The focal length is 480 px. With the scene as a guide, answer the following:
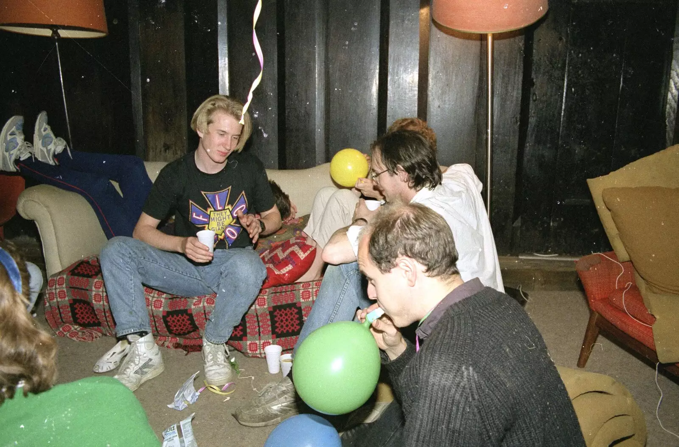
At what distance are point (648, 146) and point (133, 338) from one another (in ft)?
13.1

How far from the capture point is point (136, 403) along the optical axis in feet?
2.95

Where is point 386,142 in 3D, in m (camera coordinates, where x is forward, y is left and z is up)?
(2.10, -0.21, 0.35)

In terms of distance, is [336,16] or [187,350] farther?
[336,16]

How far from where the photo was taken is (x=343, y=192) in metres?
3.00

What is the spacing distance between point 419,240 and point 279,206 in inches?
90.8

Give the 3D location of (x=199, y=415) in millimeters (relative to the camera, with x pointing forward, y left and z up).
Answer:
(2275, 658, -904)

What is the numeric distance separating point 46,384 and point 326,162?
3676 mm

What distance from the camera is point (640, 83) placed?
379cm

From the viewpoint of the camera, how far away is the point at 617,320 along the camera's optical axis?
8.18 feet

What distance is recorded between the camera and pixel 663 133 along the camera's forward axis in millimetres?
3850

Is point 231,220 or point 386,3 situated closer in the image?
point 231,220

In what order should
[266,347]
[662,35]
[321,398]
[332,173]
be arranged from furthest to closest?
[662,35], [332,173], [266,347], [321,398]

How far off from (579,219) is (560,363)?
1.73 m

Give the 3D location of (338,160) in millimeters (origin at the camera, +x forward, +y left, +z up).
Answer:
(3092, 10, 401)

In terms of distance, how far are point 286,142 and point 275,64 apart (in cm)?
68

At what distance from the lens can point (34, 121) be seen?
441 cm

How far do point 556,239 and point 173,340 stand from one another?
3.21m

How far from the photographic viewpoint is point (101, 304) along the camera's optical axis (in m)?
2.87

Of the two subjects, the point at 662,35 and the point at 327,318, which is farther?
the point at 662,35

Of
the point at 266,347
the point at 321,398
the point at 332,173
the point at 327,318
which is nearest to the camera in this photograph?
the point at 321,398

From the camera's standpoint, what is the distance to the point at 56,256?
9.86ft

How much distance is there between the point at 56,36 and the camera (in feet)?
12.0
